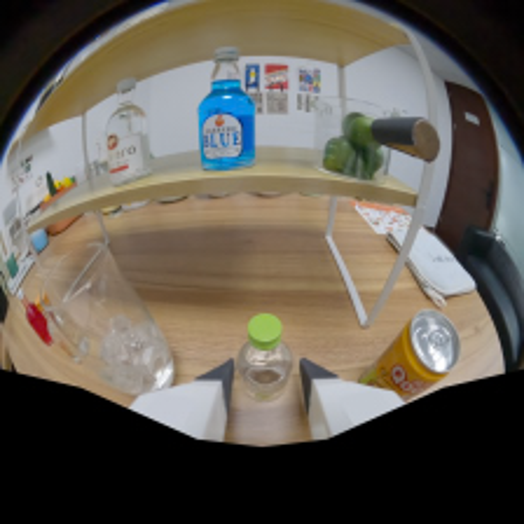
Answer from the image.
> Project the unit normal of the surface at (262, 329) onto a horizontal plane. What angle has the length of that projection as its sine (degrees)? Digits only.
9
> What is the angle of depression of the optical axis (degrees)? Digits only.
37
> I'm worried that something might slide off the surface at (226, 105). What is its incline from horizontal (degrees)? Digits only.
75
